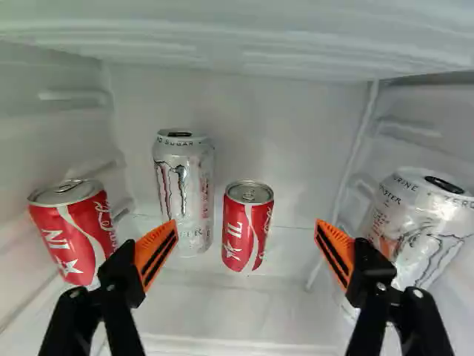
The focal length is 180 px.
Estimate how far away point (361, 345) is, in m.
0.077
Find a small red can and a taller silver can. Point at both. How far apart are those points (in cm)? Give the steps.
Small red can: pixel (248, 226), depth: about 18.7 cm
Taller silver can: pixel (184, 193), depth: about 18.7 cm
Difference in the image plane: about 7.7 cm
Depth difference = 18.7 - 18.7 = 0.0 cm
Distance = sqrt(difference in the image plane^2 + depth difference^2) = sqrt(7.7^2 + 0.0^2) = 7.7 cm
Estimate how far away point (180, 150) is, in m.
0.171
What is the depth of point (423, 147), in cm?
18.0
